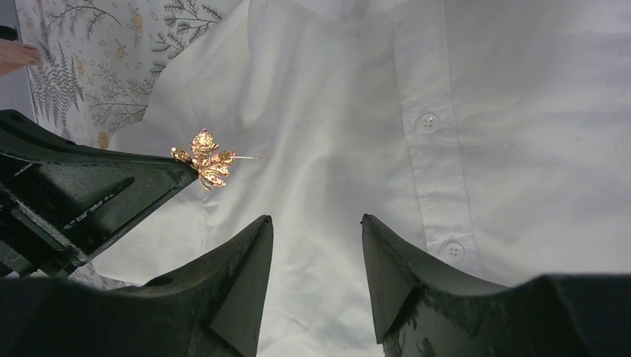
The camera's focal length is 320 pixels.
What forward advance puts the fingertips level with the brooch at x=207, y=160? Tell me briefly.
About 6.6 cm.
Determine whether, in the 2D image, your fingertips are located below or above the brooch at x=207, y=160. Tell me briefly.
In the 2D image, the fingertips are below the brooch at x=207, y=160.
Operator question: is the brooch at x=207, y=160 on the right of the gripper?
no
